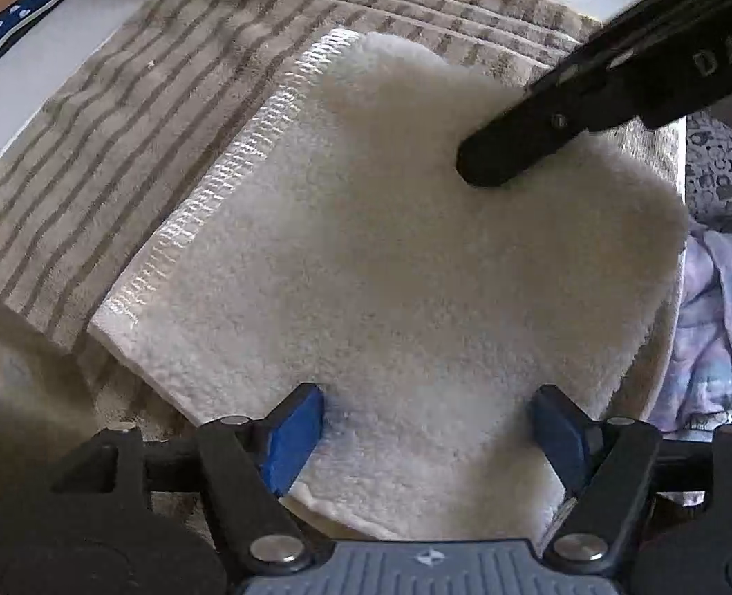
What's the camera's distance to pixel (570, 362)? Answer: It's 14.4 cm away.
I want to know how far pixel (704, 134) is from pixel (707, 41). Answer: Looks like 46.5 cm.
I need the actual distance from pixel (81, 317) to pixel (295, 368), not the on-screen one. Answer: It's about 9.5 cm.
Which is nearest the camera out of pixel (626, 486) and pixel (471, 21)? Answer: It looks like pixel (626, 486) is nearer.
By what amount is pixel (295, 368) deeper than pixel (707, 41)? Answer: Something like 6.8 cm.
If I drew a straight line from pixel (626, 486) to pixel (471, 21), how long would it be? Answer: About 26.1 cm.
